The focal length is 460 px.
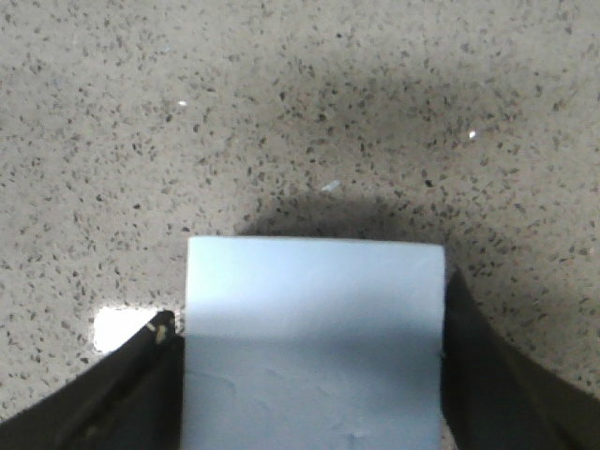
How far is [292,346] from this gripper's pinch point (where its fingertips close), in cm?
1.4

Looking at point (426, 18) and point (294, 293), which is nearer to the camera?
point (294, 293)

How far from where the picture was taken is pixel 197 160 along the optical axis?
6.54 inches

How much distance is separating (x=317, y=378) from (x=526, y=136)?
116 mm

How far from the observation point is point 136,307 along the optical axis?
6.45 inches

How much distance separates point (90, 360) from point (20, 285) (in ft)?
0.120

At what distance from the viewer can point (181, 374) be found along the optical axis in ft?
0.356

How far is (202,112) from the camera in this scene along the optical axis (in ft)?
0.548

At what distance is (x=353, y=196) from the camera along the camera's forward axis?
0.537 ft

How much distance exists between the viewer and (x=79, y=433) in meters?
0.067

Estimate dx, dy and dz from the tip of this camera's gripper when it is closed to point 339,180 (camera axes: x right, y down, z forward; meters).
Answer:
(0.012, -0.044, 0.048)

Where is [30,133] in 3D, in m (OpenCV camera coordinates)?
(-0.096, -0.029, 0.168)

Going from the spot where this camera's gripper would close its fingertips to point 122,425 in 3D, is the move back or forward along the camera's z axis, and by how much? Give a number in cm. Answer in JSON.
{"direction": "back", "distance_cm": 3.7}

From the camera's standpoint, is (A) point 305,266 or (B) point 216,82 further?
(B) point 216,82

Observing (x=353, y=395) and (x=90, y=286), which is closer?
(x=353, y=395)

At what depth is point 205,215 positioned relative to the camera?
165 millimetres

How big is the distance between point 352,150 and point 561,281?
0.085m

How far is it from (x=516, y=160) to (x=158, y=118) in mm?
128

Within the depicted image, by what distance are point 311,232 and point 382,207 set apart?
1.05 inches

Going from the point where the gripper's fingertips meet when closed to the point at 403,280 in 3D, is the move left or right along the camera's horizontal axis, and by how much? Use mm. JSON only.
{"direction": "right", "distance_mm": 21}

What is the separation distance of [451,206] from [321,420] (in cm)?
9.1

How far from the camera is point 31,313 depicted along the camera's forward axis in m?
0.165

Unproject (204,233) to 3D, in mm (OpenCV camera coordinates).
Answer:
(-33, 7, 164)

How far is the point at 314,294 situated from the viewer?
0.104 m

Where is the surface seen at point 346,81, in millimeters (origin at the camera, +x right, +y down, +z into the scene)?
(18, -48, 166)
